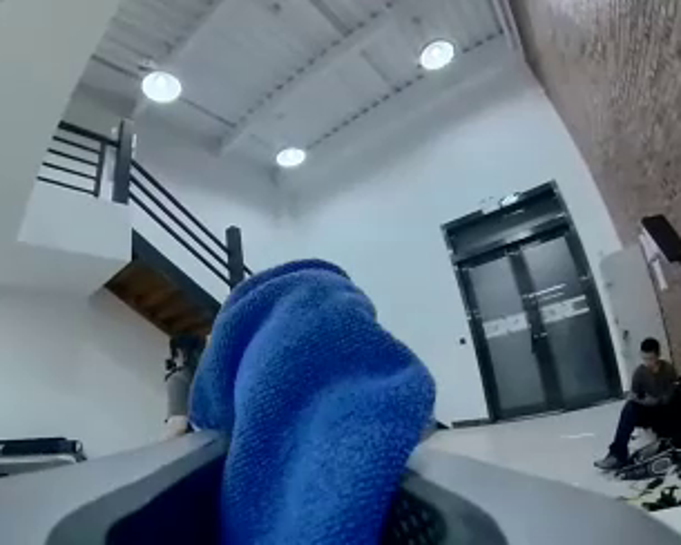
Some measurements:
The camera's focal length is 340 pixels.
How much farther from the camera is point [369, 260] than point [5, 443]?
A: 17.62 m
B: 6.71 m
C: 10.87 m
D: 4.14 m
D

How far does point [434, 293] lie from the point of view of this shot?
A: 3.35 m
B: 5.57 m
B

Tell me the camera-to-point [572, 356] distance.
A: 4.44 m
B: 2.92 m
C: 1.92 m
A

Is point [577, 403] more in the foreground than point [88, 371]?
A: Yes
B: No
B

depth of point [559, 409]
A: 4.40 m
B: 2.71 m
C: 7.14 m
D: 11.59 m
A

